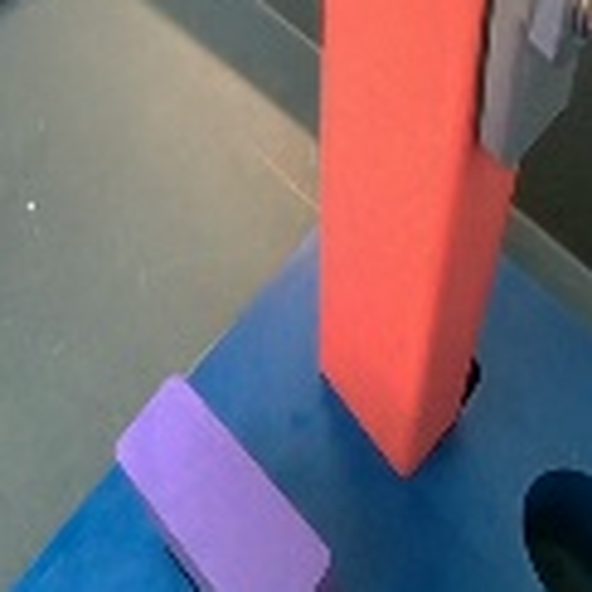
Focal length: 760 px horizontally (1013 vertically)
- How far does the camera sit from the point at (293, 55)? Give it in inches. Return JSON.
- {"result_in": 14.4}
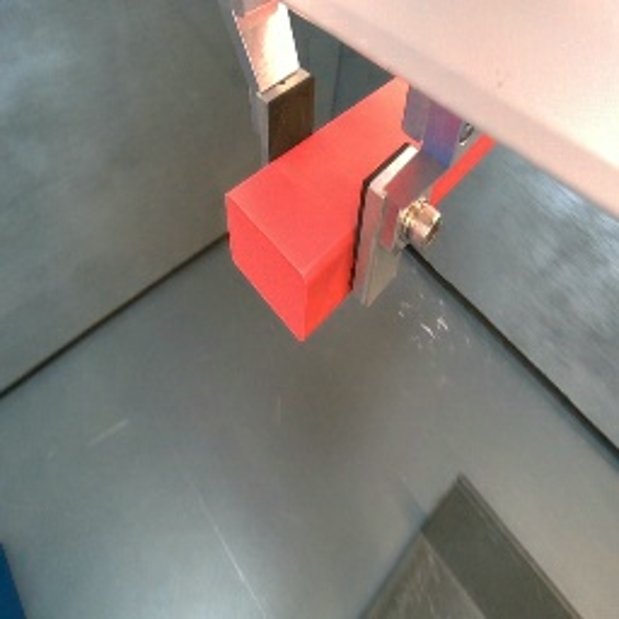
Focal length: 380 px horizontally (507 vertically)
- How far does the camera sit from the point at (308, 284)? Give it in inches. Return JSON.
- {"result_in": 4.4}
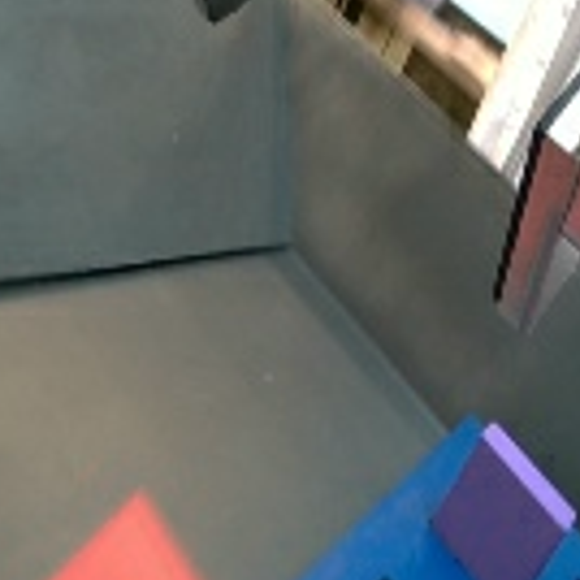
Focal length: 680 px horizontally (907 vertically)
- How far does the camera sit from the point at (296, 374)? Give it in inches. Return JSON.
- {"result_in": 19.1}
